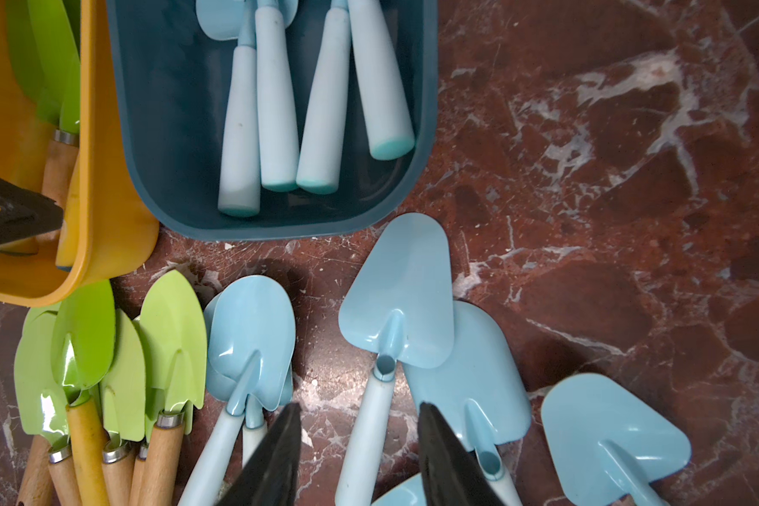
Input: In the gripper frame, how far must I translate up or down so I'm aligned with the pale blue shovel located at <617, 447>? Roughly is fine.
Output: down by 0.10 metres
Input: distance from fingertips to the dark blue storage box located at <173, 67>? Roughly is fine.
Output: 0.22 metres
Input: How far forward until the jaws are level with the pale blue shovel located at <617, 447>? Roughly is fine.
Output: 0.05 metres
Input: In image terms, is the pale blue shovel located at <617, 447> left of the end effector? Reply YES or NO.
Output: NO
